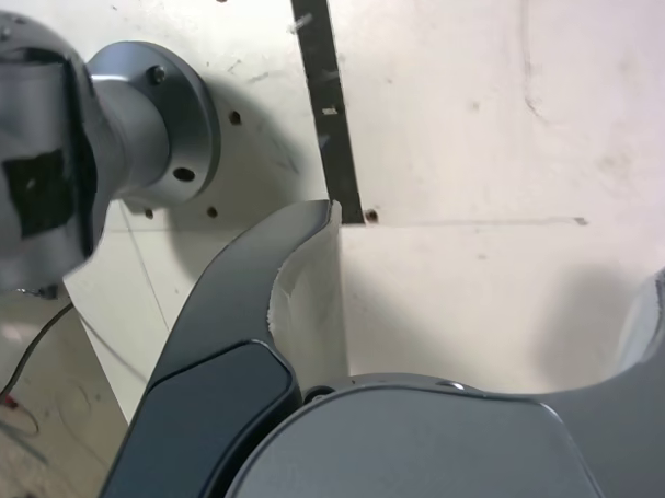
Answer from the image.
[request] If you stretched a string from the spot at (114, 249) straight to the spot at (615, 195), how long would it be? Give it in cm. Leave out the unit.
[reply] 35
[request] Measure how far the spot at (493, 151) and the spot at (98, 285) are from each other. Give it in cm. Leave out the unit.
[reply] 35
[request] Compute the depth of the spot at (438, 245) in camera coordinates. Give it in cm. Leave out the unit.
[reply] 25
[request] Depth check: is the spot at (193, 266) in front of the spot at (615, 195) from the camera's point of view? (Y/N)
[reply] N
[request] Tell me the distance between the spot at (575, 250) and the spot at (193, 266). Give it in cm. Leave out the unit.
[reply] 26
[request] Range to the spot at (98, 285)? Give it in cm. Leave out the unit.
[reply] 38
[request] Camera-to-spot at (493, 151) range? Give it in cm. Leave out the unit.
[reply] 22
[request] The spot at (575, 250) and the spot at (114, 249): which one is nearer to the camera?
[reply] spot at (575, 250)
